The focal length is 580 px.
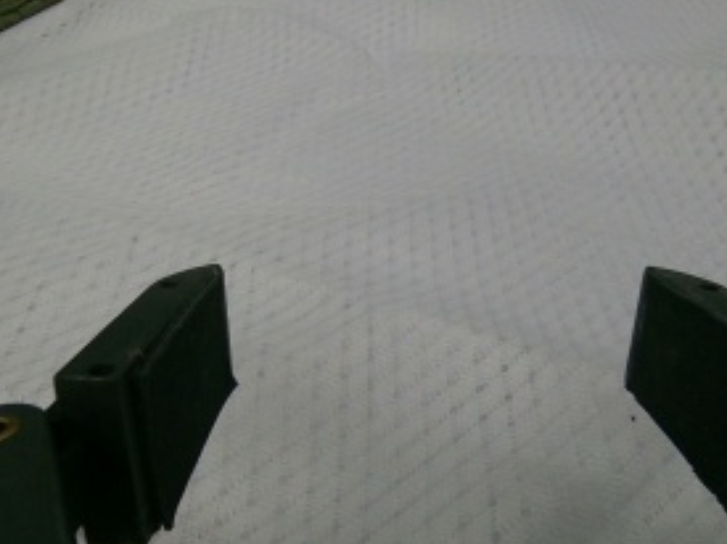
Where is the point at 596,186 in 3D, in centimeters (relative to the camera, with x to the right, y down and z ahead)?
(8.0, -3.0, 19.5)

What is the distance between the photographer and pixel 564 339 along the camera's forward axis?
153 mm

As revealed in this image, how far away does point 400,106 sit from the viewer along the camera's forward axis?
24.0 centimetres

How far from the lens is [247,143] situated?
9.07 inches

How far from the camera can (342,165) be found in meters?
0.22

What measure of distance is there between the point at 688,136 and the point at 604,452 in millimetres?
132

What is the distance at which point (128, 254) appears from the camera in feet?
0.62

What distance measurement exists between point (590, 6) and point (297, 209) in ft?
0.67

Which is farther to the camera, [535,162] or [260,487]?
[535,162]

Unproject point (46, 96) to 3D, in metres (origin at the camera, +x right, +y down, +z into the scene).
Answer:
(-0.143, -0.079, 0.262)

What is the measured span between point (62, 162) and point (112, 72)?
0.07m

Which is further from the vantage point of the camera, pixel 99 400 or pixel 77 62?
pixel 77 62

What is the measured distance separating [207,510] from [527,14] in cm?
27.2

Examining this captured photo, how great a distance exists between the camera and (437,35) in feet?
0.92

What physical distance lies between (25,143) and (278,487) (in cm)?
19.1

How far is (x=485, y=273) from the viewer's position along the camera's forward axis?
172 mm

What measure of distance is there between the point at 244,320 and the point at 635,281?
11.5cm

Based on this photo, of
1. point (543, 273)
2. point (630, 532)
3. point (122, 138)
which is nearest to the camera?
point (630, 532)

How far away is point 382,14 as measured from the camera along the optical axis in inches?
11.79

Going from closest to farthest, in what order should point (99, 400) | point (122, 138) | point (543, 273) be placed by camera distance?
point (99, 400)
point (543, 273)
point (122, 138)

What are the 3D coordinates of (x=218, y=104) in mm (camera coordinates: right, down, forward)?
(-63, -73, 251)

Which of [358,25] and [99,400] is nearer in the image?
[99,400]

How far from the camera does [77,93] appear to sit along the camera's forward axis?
26.3 centimetres
